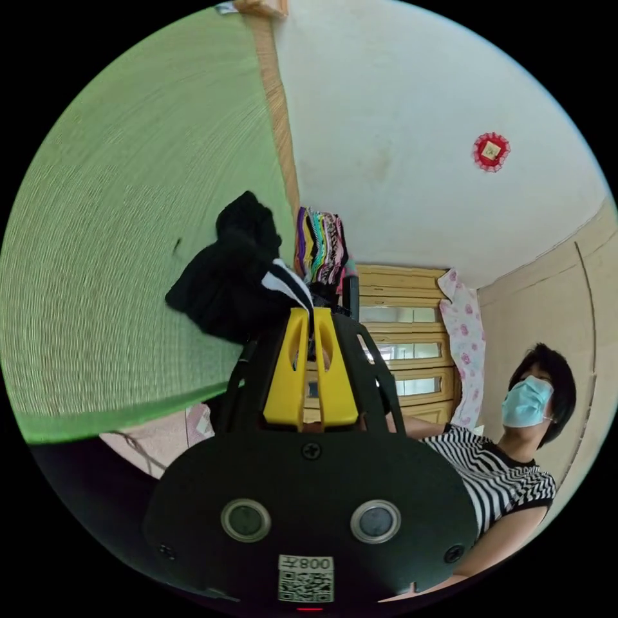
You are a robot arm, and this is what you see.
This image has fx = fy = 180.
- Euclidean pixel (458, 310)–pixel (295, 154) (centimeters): 234.4
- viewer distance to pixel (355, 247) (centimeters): 176.3
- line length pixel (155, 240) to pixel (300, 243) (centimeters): 106.5
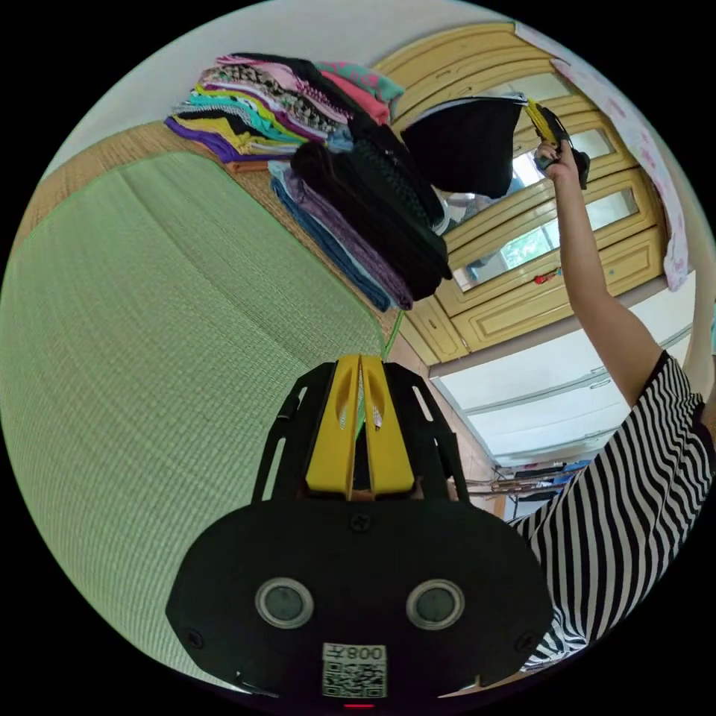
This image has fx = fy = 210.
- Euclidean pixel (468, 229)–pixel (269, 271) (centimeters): 120.3
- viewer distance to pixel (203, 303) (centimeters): 33.1
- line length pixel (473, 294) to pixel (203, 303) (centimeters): 150.3
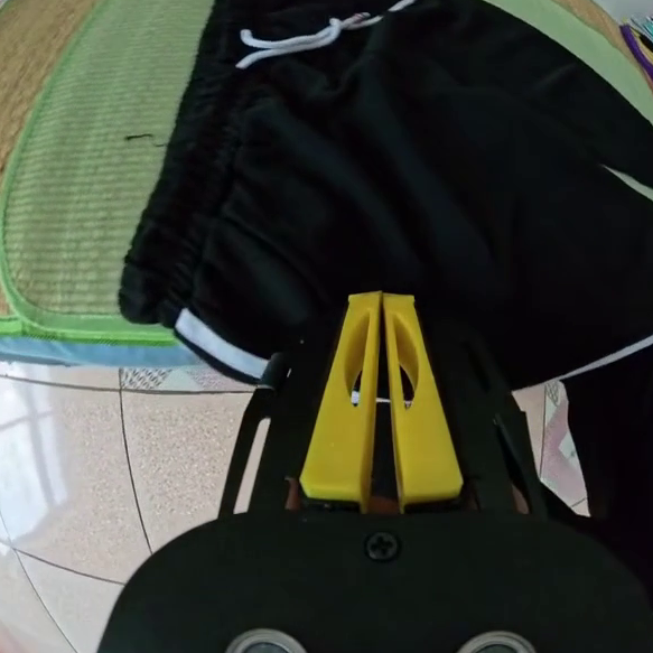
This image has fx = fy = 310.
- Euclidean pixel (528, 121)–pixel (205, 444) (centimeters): 95.1
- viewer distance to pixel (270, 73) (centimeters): 21.9
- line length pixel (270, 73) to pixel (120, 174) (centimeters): 15.1
